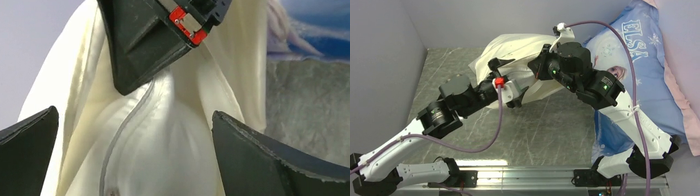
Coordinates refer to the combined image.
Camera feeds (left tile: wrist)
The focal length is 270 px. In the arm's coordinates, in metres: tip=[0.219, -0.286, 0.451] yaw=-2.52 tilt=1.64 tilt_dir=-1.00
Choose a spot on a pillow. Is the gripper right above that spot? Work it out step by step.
Pillow: pixel (162, 165)
Where the gripper would land: (153, 132)
Error right in the image: about -0.002 m
Error up in the image: about -0.015 m
Image right, in the arm's axes = (cos(yaw), sin(yaw)) = (cos(-2.52), sin(-2.52)) = (-0.813, -0.582)
Image up, in the arm's axes = (-sin(yaw), cos(yaw)) = (0.582, -0.813)
Move = error right * image right + error up * image up = -0.002 * (-0.813, -0.582) + (-0.015) * (0.582, -0.813) = (-0.007, 0.013) m
Goal = tip + move = (0.219, -0.286) + (-0.007, 0.013) = (0.212, -0.273) m
Distance to move = sqrt((-0.007)^2 + 0.013^2) = 0.015 m
Lined up (within 0.02 m)? 0.015 < 0.02, so yes
